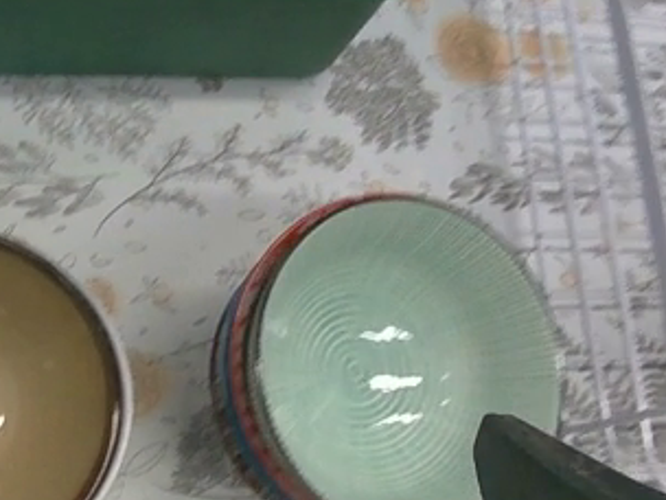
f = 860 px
(1) What is the true 3D distance from the spot at pixel <651, 391> to the spot at pixel <467, 128>? I need it in centimetres.
Solution: 15.8 centimetres
(2) please estimate depth for the spot at pixel <467, 128>
I need it in centimetres.
Solution: 44.7 centimetres
(3) Is the distance from the camera to the spot at pixel <115, 47> greater than the distance to the spot at pixel <566, 264>?
Solution: no
(4) What's the range from the camera to the spot at pixel <651, 391>? I need it in centimetres.
Solution: 43.6 centimetres
(5) The spot at pixel <296, 117> vs the spot at pixel <345, 496>, which is nearer the lens?
Solution: the spot at pixel <345, 496>
(6) How long would a straight line from the spot at pixel <115, 47> to the spot at pixel <296, 117> be? I need it in centimetres.
Solution: 9.5 centimetres
(7) What's the depth of the spot at pixel <158, 194> in this frame? I need it in centimetres.
Solution: 38.0 centimetres
